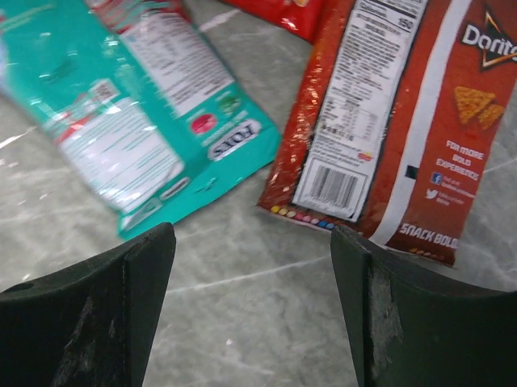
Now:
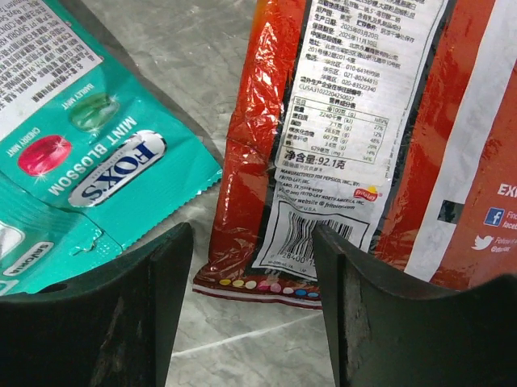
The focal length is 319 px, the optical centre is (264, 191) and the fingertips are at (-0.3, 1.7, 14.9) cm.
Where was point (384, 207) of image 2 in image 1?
[375, 166]
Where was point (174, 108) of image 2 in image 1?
[262, 110]
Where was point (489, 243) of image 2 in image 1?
[435, 195]
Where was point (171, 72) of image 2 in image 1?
[262, 92]
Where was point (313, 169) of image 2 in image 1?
[336, 137]
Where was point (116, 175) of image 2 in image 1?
[232, 142]
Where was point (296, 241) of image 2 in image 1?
[321, 186]
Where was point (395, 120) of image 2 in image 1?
[381, 116]
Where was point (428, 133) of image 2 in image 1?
[398, 123]
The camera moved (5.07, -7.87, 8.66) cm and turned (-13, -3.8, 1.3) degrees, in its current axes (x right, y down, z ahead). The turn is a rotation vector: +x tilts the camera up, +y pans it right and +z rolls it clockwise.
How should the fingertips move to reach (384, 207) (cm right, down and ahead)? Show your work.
In image 1: (375, 166)
Lens distortion: small
Corrected for the turn = (375, 166) rotated by (13, 3.8, -1.3) degrees = (404, 86)
Parallax in y = 86 - 207 = -121 px
Pixels from centre = 86 - 191 = -105 px
Depth = (focal length × move down - pixels from centre × move ahead) / parallax = (319 × (-7.87) - (-105) × 8.66) / (-121) = (-2510.53 - (-909.3)) / (-121) = -1601.23 / (-121) = 13.2 cm
Right of the camera = (x - centre x) × depth / focal length = (384 - 264) × 13.2 / 319 = 5.0 cm
Down from the camera = (y - centre y) × depth / focal length = (207 - 191) × 13.2 / 319 = 0.7 cm
Offset = (right, down, depth) - fingertips = (5.0, 0.7, 13.2) - (-0.3, 1.7, 14.9) = (5.3, -1.0, -1.7) cm
Would the fingertips close on that exact spot? no
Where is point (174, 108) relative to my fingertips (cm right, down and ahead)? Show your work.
In image 1: (262, 110)
Lens distortion: small
Corrected for the turn = (262, 110) rotated by (13, 3.8, -1.3) degrees = (281, 26)
Parallax in x = 281 - 174 = 107 px
Pixels from centre = 281 - 264 = 17 px
Depth = (focal length × move right - pixels from centre × move ahead) / parallax = (319 × 5.07 - 17 × 8.66) / 107 = (1617.33 - 147.22) / 107 = 1470.11 / 107 = 13.7 cm
Right of the camera = (x - centre x) × depth / focal length = (174 - 264) × 13.7 / 319 = -3.9 cm
Down from the camera = (y - centre y) × depth / focal length = (108 - 191) × 13.7 / 319 = -3.6 cm
Offset = (right, down, depth) - fingertips = (-3.9, -3.6, 13.7) - (-0.3, 1.7, 14.9) = (-3.6, -5.3, -1.2) cm
Would the fingertips close on that exact spot? no
